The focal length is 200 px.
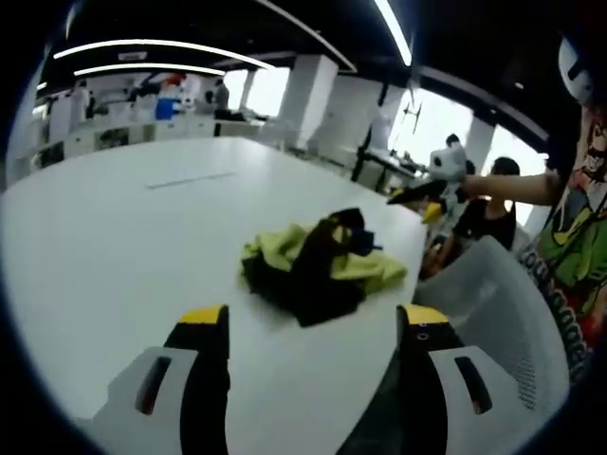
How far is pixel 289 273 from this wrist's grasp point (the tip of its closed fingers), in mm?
103

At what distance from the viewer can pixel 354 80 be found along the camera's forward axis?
13.004 feet

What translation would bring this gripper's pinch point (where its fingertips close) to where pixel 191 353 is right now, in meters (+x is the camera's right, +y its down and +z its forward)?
(-0.048, 0.004, -0.064)

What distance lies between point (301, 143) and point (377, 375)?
14.153 feet

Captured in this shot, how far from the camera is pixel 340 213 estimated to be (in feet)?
1.070

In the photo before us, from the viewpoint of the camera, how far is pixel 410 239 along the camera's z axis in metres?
0.509

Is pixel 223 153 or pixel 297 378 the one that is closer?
pixel 297 378

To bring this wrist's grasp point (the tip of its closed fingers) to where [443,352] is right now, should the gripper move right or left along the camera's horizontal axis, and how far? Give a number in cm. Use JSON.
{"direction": "right", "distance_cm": 6.0}

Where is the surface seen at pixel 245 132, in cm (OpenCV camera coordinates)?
(-94.6, -130.2, 257.5)

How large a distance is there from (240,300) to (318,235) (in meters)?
0.124

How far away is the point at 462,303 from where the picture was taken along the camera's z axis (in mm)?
214

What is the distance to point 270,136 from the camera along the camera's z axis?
2581 mm

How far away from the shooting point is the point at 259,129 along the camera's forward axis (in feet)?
8.581

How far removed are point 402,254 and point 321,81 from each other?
4.510 metres

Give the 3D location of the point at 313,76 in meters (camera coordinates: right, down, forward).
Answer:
(0.051, -3.132, 3.471)

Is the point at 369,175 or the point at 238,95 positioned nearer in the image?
the point at 369,175

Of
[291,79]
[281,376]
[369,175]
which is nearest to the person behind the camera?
[281,376]

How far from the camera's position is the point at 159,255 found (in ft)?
0.745

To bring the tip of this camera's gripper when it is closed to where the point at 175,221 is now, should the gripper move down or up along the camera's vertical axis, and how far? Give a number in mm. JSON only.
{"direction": "up", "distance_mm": 53}

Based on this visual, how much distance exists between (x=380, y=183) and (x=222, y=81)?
415.8cm

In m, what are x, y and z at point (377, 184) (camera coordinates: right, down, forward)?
(0.750, -0.433, 2.146)

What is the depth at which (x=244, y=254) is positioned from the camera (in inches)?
11.32

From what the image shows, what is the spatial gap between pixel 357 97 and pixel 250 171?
4655mm

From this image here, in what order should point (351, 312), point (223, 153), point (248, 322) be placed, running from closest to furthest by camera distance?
point (248, 322), point (351, 312), point (223, 153)

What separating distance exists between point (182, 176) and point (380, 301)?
1.817 feet

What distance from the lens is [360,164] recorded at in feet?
3.507

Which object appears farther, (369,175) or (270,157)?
(369,175)
